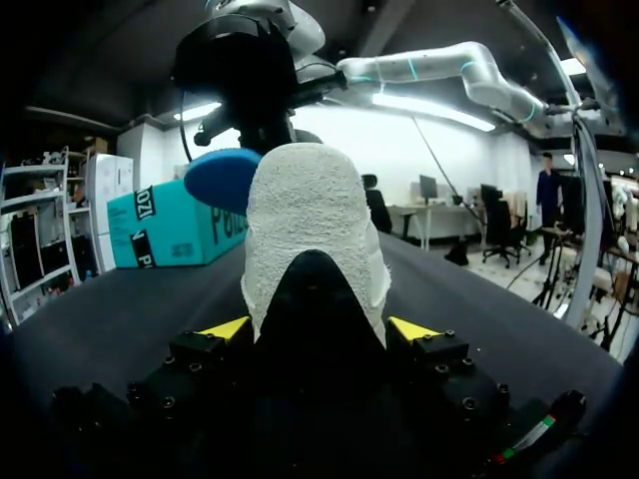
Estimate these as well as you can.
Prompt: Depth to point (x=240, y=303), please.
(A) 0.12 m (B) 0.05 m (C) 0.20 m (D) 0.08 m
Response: (C) 0.20 m

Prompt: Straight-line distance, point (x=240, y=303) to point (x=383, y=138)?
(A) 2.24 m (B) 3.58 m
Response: (B) 3.58 m

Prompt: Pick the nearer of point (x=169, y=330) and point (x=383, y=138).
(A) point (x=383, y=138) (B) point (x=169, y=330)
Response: (B) point (x=169, y=330)

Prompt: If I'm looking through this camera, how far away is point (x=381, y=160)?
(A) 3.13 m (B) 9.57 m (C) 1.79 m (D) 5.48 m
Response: (A) 3.13 m

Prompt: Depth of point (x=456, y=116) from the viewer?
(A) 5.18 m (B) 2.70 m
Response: (B) 2.70 m

